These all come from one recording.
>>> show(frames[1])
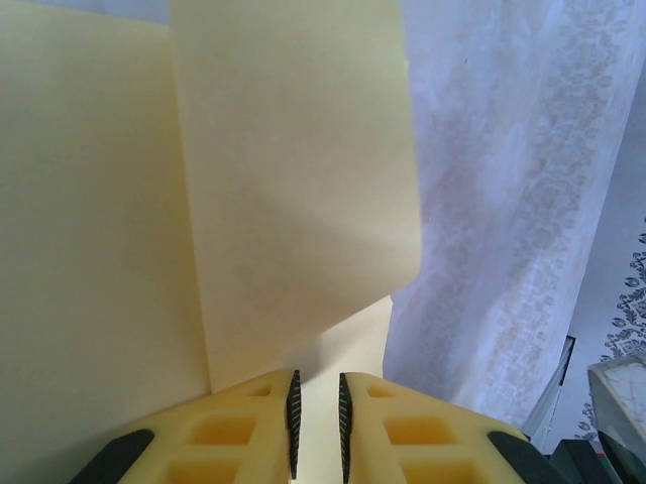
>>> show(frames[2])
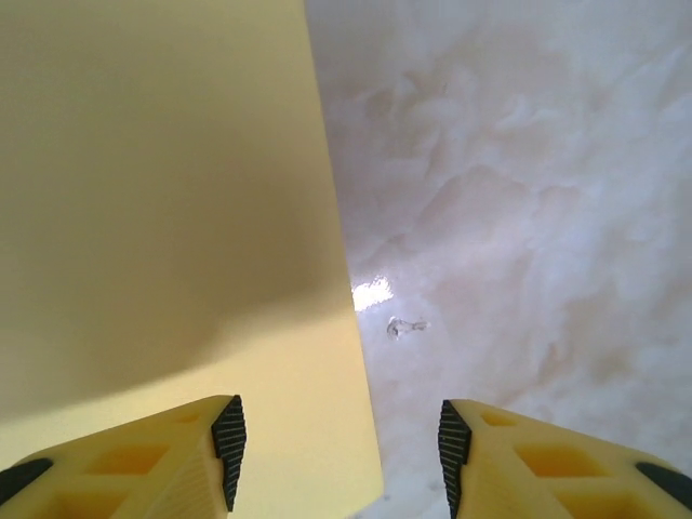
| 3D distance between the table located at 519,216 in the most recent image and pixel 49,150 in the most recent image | 13 centimeters |
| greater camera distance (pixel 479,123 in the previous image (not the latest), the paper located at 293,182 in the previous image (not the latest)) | Pixel 479,123 in the previous image (not the latest) |
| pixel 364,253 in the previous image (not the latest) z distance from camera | 10 centimeters |
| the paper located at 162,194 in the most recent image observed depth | 10 centimeters |
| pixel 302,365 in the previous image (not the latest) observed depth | 10 centimeters |
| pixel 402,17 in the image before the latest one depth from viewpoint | 9 centimeters |
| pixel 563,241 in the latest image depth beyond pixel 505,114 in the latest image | 3 centimeters |
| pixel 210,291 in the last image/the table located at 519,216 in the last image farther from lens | The table located at 519,216 in the last image |
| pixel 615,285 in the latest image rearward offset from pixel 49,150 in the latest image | 9 centimeters |
